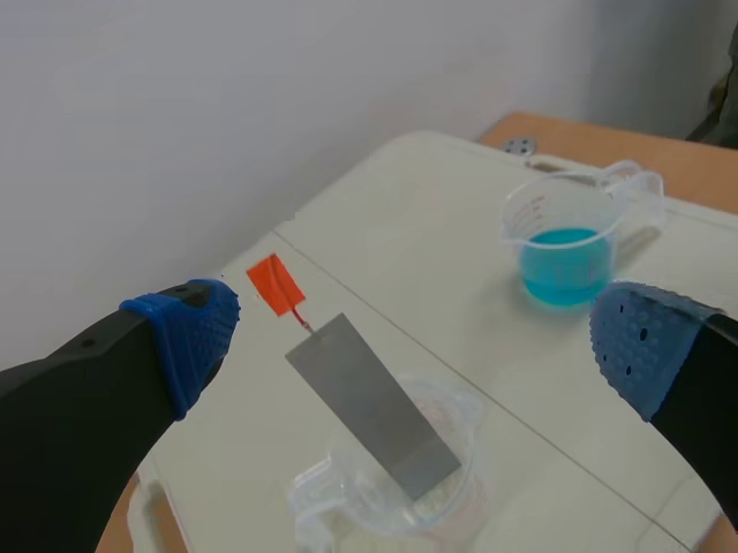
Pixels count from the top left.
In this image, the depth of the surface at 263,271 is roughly 257 mm.
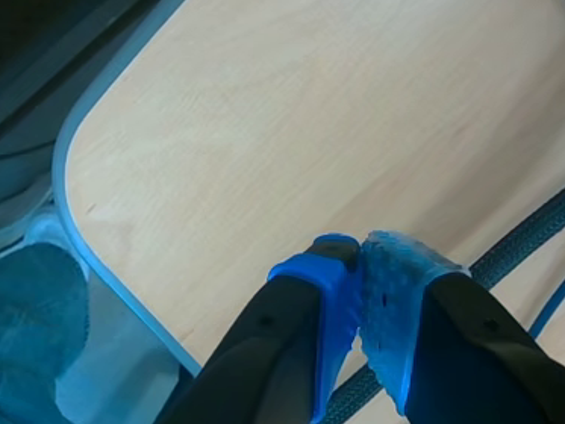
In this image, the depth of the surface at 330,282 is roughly 110 mm.
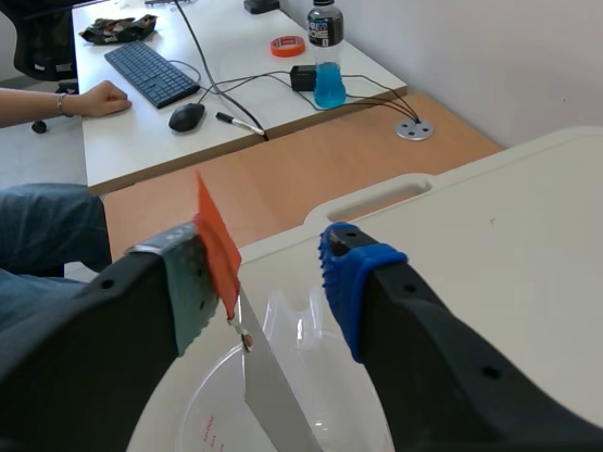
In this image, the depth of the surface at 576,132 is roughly 415 mm.
